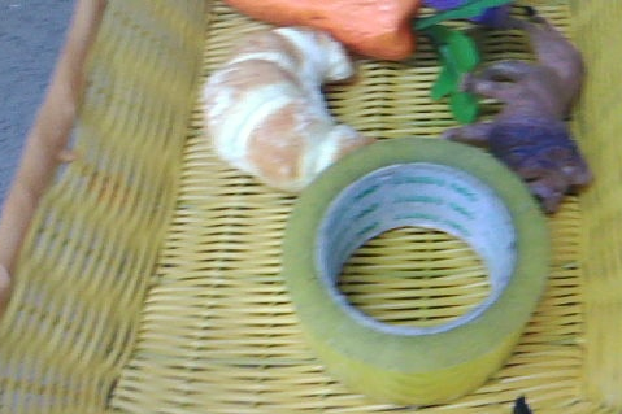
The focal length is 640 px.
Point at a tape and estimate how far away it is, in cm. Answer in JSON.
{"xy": [449, 187], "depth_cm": 29.0}
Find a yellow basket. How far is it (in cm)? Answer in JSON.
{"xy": [134, 336], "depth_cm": 30.1}
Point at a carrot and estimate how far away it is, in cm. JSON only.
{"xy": [374, 26], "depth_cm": 35.7}
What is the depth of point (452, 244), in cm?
32.2
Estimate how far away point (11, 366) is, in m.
0.252
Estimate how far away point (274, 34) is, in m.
0.343
